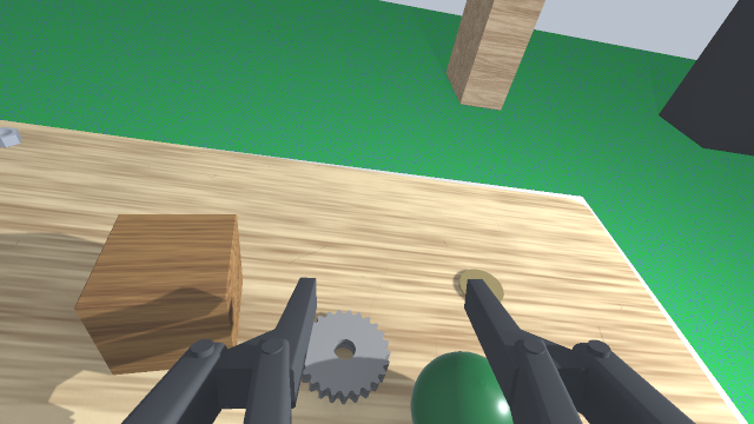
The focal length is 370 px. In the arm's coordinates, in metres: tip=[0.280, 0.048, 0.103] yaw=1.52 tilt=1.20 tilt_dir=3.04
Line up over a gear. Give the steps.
Gear: at (345, 372)
Going straight down, the gripper lands at: (366, 374)
Offset right in the picture ≈ -0.008 m
Offset up in the picture ≈ 0.001 m
Picture right, in the arm's axes = (cos(yaw), sin(yaw)) = (cos(1.52), sin(1.52)) = (0.051, 0.999)
Picture up, in the arm's axes = (-sin(yaw), cos(yaw)) = (-0.999, 0.051)
Move = offset right × picture right + offset up × picture up = -0.008 × (0.051, 0.999) + 0.001 × (-0.999, 0.051) = (-0.001, -0.008) m
Goal = tip + move = (0.280, 0.048) + (-0.001, -0.008) = (0.279, 0.040) m
Distance to move = √((-0.001)² + (-0.008)²) = 0.008 m
Lined up to begin with (within 0.02 m)? 0.008 < 0.02, so yes
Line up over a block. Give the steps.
Block: at (163, 289)
Going straight down, the gripper lands at: (366, 374)
Offset right in the picture ≈ -0.075 m
Offset up in the picture ≈ 0.007 m
Picture right, in the arm's axes = (cos(yaw), sin(yaw)) = (cos(1.52), sin(1.52)) = (0.051, 0.999)
Picture up, in the arm's axes = (-sin(yaw), cos(yaw)) = (-0.999, 0.051)
Move = offset right × picture right + offset up × picture up = -0.075 × (0.051, 0.999) + 0.007 × (-0.999, 0.051) = (-0.011, -0.075) m
Goal = tip + move = (0.280, 0.048) + (-0.011, -0.075) = (0.269, -0.027) m
Distance to move = √((-0.011)² + (-0.075)²) = 0.076 m
Lined up to begin with (within 0.02 m)? 0.076 ≥ 0.02, so no
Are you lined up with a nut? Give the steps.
Nut: at (10, 137)
Going straight down, the gripper lands at: (366, 374)
Offset right in the picture ≈ -0.224 m
Offset up in the picture ≈ 0.139 m
Picture right, in the arm's axes = (cos(yaw), sin(yaw)) = (cos(1.52), sin(1.52)) = (0.051, 0.999)
Picture up, in the arm's axes = (-sin(yaw), cos(yaw)) = (-0.999, 0.051)
Move = offset right × picture right + offset up × picture up = -0.224 × (0.051, 0.999) + 0.139 × (-0.999, 0.051) = (-0.150, -0.217) m
Goal = tip + move = (0.280, 0.048) + (-0.150, -0.217) = (0.130, -0.169) m
Distance to move = √((-0.150)² + (-0.217)²) = 0.264 m
Lined up (within 0.02 m)? 0.264 ≥ 0.02, so no
